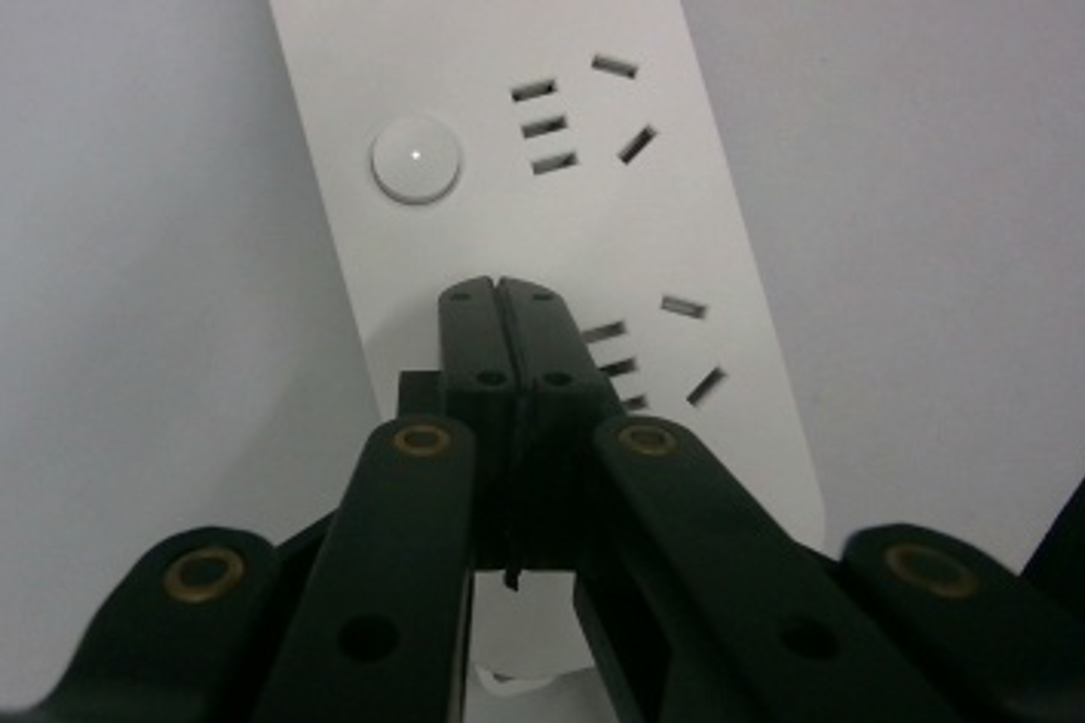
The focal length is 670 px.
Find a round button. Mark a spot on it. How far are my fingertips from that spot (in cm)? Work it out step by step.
Where the fingertips would meet: pixel (507, 379), depth: about 11.2 cm
Round button: pixel (418, 148), depth: about 11.0 cm
Forward = object depth - fingertip depth = 11.0 - 11.2 = -0.2 cm
Right of the fingertips: about -1.5 cm
Down from the fingertips: about -3.8 cm
Distance = sqrt(forward^2 + right^2 + down^2) = sqrt((-0.2)^2 + (-1.5)^2 + (-3.8)^2) = 4.1 cm
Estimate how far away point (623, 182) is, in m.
0.112
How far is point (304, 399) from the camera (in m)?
0.139
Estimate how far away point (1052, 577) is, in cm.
14.2
